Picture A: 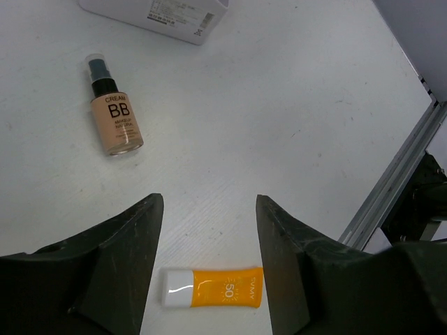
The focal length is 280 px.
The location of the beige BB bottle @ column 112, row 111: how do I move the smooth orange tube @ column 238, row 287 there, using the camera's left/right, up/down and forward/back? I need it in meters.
Left: 0.118 m, then up: 0.180 m, then back: 0.044 m
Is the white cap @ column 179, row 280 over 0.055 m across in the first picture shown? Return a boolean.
False
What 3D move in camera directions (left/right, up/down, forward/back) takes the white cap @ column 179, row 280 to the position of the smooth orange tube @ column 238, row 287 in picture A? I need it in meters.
Right: 0.060 m, then down: 0.017 m, then forward: 0.024 m
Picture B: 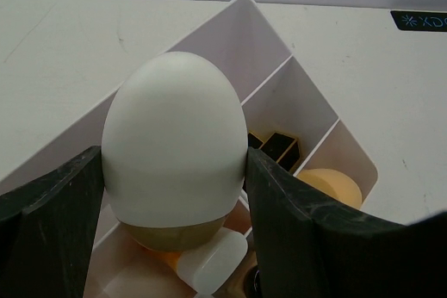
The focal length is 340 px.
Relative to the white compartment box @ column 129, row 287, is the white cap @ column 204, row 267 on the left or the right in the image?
Right
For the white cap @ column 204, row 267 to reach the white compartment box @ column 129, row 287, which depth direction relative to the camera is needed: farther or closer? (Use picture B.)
Farther
